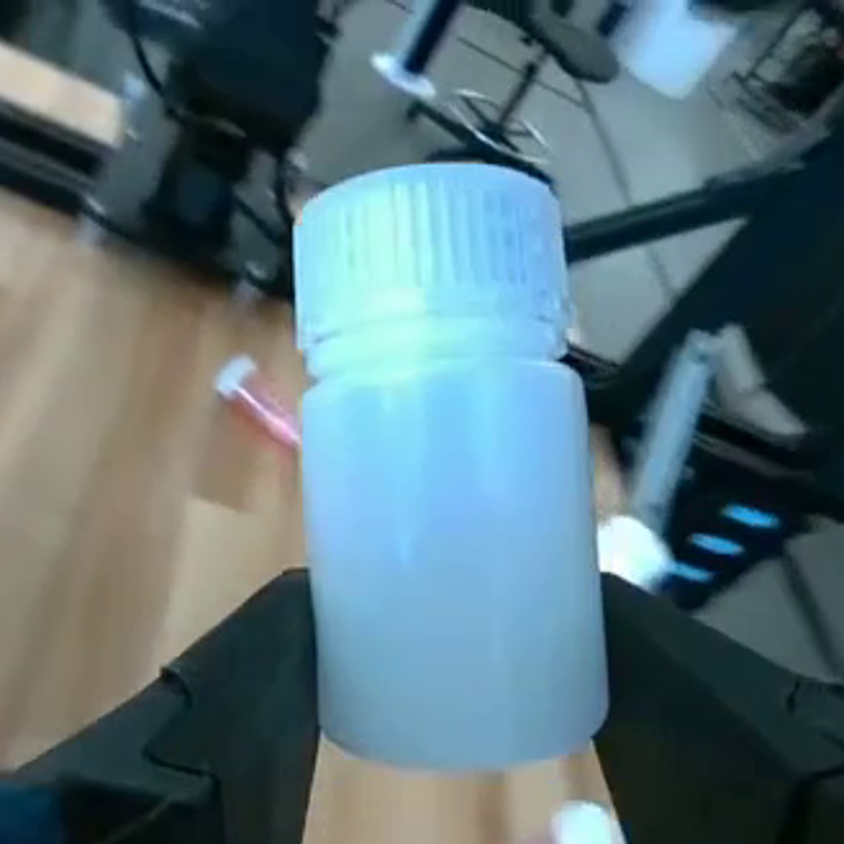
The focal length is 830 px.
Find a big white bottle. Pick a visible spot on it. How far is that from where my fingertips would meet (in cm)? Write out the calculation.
Where the fingertips would meet: at (467, 614), depth: about 11.0 cm
Big white bottle: at (445, 488), depth: about 8.8 cm
Ahead = object depth - fingertip depth = 8.8 - 11.0 = -2.2 cm
Right of the fingertips: about -0.4 cm
Down from the fingertips: about -1.7 cm
Distance = sqrt(ahead^2 + right^2 + down^2) = sqrt((-2.2)^2 + (-0.4)^2 + (-1.7)^2) = 2.8 cm
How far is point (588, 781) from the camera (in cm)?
42.9
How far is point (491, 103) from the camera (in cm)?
331.1
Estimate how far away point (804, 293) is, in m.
0.618
